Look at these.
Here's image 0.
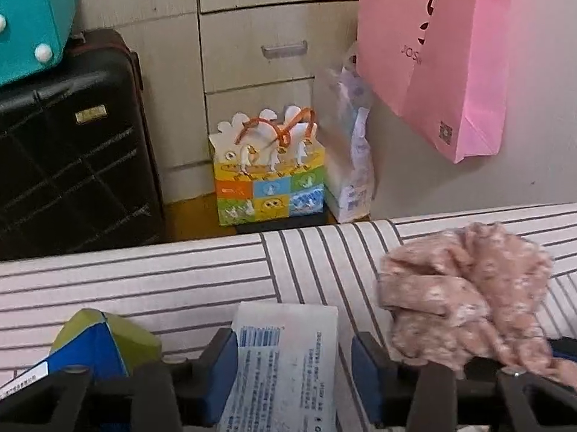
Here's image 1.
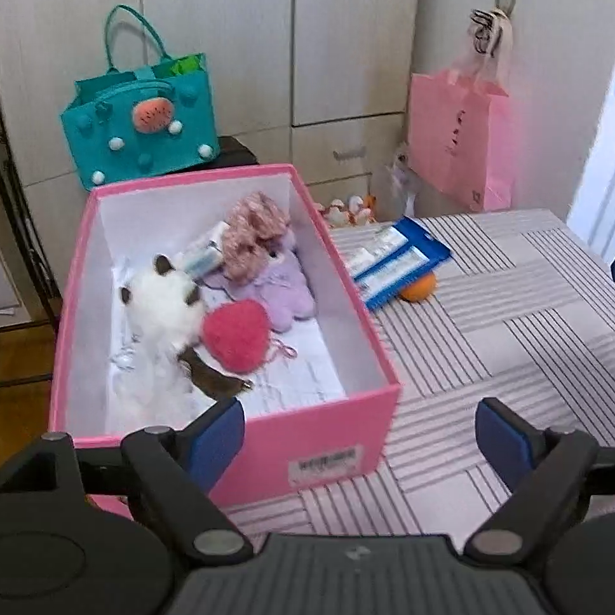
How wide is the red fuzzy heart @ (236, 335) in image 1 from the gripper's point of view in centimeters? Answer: 6.0 centimetres or so.
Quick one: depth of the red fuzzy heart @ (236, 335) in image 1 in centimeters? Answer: Somewhere near 38.9 centimetres.
